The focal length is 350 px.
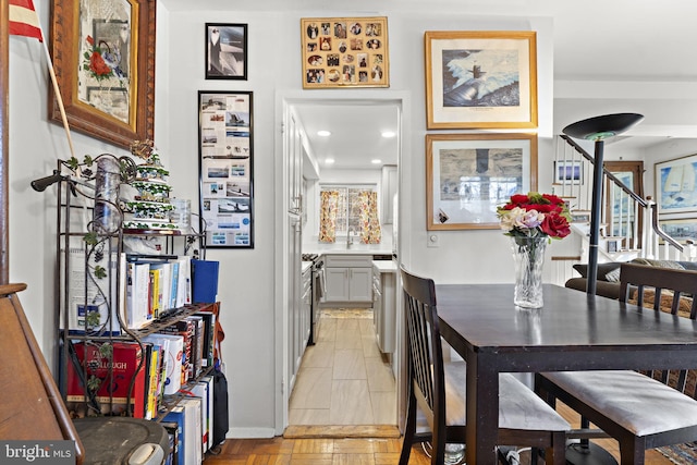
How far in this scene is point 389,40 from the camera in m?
2.17

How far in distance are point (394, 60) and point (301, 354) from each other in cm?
240

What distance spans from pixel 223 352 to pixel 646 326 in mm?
2071

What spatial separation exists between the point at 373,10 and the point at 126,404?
2351 millimetres

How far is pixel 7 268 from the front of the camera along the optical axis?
943mm

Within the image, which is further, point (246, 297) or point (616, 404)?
point (246, 297)

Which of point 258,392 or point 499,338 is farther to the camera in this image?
point 258,392

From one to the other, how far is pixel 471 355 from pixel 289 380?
1.67 metres

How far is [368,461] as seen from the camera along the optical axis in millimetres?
1914

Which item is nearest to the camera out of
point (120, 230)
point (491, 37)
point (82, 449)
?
point (82, 449)

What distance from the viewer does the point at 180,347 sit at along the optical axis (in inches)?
61.7

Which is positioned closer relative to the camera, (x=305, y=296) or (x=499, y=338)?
(x=499, y=338)

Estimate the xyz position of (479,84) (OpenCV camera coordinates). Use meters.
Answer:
(0.81, -0.91, 2.17)

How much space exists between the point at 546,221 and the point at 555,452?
2.65 feet

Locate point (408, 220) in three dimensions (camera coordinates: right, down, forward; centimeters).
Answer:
(37, -7, 218)

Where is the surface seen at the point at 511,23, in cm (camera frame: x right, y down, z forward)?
(101, -129, 219)

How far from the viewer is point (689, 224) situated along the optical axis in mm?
5008

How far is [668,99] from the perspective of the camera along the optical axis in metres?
3.30

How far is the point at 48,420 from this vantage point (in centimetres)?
86

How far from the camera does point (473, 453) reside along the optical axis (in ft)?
3.34

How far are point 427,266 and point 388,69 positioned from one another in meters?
1.23

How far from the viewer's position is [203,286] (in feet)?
5.99

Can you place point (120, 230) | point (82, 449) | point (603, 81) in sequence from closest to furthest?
point (82, 449) → point (120, 230) → point (603, 81)
